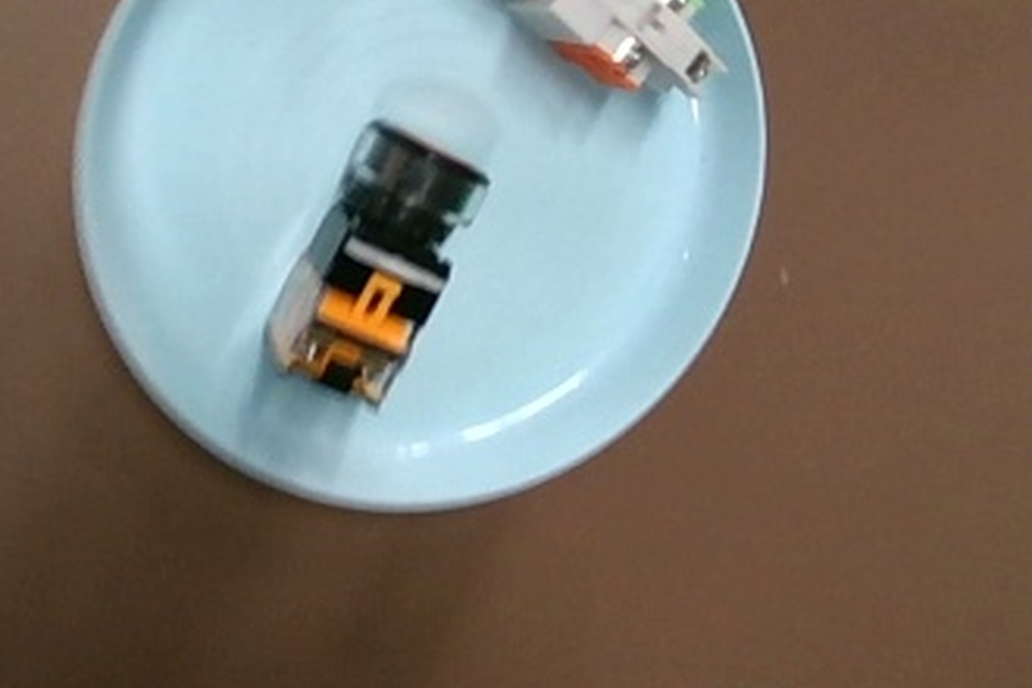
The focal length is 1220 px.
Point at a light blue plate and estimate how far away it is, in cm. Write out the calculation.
Position in the image: (301, 10)
Endpoints: (76, 161), (761, 161)
Span in the image = 761 - 76 = 685 px
Real span ~ 18.4 cm
Depth = focal length * real span / span in the image = 1220 * 18.4 / 685 = 32.8 cm
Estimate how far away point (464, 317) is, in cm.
34.5
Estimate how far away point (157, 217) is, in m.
0.313
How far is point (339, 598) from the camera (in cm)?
36.2
